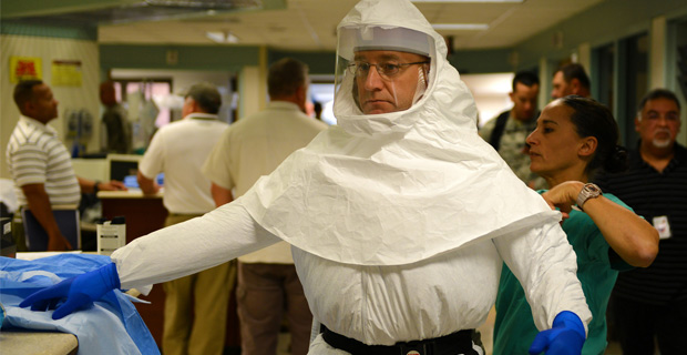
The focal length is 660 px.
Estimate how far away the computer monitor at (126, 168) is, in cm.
516.8
